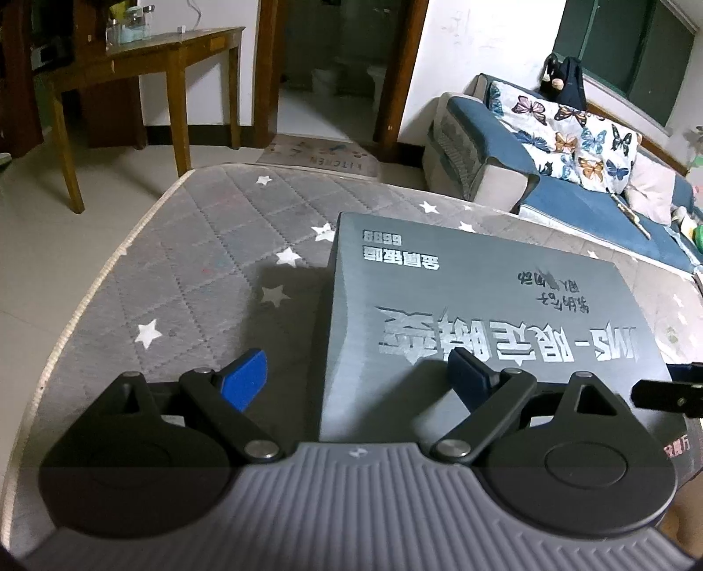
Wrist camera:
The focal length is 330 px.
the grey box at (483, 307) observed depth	19 cm
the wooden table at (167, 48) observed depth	79 cm
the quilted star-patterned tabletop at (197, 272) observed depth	27 cm
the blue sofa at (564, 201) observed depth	128 cm
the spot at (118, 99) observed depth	152 cm
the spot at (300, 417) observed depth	20 cm
